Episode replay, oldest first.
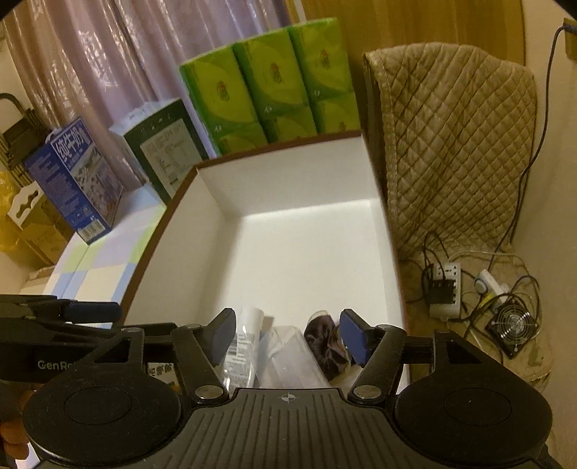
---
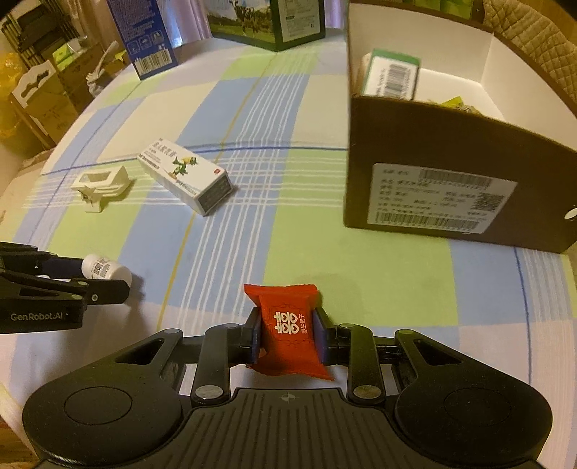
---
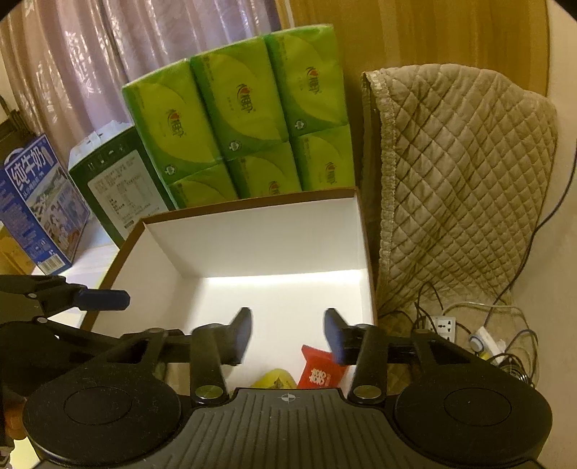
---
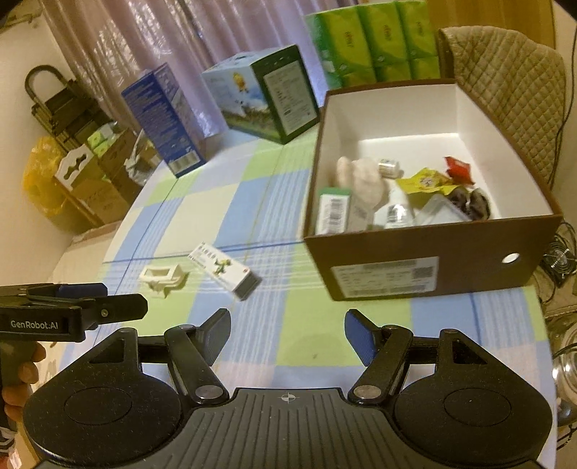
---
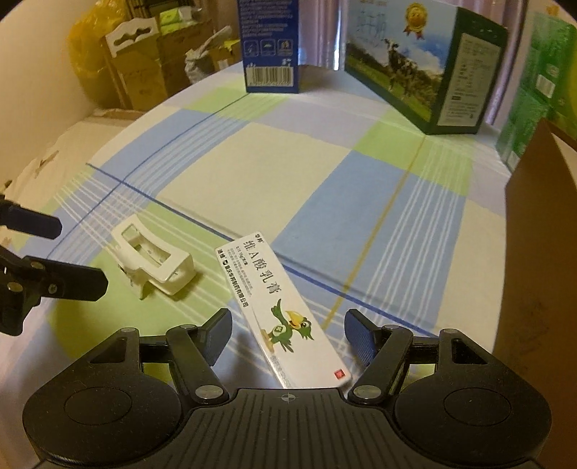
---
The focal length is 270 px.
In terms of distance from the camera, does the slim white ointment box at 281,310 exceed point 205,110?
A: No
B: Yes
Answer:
A
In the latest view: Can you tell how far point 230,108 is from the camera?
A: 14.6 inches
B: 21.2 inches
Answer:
A
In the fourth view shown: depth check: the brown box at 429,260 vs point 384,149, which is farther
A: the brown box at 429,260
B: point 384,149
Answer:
B
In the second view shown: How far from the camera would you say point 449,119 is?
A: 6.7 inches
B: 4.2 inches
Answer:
B
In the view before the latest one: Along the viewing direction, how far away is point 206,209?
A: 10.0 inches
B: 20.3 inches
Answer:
B
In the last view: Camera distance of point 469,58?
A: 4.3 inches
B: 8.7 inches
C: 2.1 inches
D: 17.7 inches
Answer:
B
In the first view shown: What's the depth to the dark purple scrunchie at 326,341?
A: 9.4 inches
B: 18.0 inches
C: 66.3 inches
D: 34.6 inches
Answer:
A
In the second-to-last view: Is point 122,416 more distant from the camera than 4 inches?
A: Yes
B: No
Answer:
B
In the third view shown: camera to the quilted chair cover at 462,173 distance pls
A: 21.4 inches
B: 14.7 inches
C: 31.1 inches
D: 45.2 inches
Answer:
B
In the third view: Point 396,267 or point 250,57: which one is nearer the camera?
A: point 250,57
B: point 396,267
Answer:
A
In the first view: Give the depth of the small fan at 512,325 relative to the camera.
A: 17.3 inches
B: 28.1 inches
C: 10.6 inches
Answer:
A
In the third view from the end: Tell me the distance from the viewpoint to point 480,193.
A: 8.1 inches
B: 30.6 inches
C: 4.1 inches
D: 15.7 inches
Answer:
D
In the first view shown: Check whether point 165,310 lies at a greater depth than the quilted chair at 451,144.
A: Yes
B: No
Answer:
B
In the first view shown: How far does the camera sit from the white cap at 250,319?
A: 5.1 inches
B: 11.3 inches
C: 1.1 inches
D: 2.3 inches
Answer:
B
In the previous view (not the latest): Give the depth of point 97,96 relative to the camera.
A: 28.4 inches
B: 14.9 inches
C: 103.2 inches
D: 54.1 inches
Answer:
D
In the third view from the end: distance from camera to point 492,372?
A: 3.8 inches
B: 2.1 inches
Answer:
B
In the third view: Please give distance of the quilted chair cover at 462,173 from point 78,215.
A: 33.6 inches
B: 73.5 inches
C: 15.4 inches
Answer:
A
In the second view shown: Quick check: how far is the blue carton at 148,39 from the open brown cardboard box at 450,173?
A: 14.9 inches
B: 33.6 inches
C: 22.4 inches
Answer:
C
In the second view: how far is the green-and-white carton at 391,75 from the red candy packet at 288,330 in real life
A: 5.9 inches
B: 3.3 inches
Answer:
A
